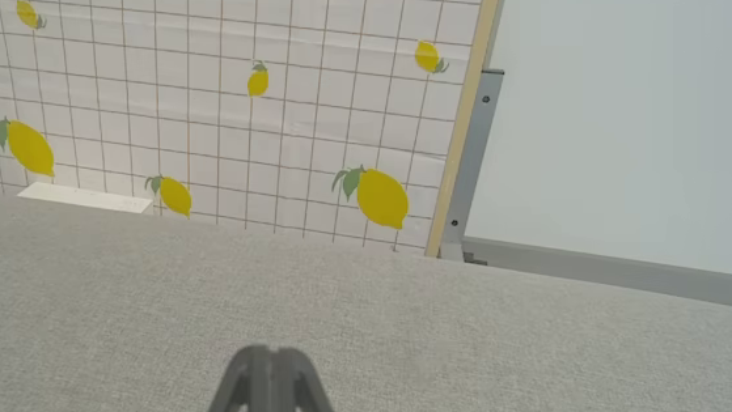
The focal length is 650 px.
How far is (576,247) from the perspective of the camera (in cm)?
119.9

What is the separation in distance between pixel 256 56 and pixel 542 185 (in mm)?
521

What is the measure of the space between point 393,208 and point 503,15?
0.321 m

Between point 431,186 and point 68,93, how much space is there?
580mm

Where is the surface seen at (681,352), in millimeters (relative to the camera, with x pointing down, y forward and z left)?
(96, 443, -199)

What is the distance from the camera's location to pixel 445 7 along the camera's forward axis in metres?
0.921

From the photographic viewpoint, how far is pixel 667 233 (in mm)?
1180

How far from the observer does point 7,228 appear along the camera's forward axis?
46.1 cm

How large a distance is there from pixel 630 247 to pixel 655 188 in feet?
0.354

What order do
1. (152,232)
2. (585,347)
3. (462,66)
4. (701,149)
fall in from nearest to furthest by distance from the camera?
(585,347) < (152,232) < (462,66) < (701,149)

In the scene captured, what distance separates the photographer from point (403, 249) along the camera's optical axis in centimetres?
103.8

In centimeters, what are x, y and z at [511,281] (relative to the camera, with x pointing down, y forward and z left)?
(5.7, 49.6, -10.5)

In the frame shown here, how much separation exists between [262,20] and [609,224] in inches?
26.23

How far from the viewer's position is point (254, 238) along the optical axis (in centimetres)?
50.7

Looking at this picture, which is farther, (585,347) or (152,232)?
(152,232)

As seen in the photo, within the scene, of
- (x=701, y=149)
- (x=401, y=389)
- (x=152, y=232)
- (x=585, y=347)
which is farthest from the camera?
(x=701, y=149)

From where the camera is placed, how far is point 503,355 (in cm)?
40.4

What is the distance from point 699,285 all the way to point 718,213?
12.9 centimetres

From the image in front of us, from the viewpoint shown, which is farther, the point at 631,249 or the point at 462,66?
the point at 631,249

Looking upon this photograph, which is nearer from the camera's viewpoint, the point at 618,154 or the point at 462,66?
the point at 462,66

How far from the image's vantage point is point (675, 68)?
42.24 inches

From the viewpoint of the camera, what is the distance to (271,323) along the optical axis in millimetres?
391

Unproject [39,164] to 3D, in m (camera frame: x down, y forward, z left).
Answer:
(-0.076, 1.042, 0.546)
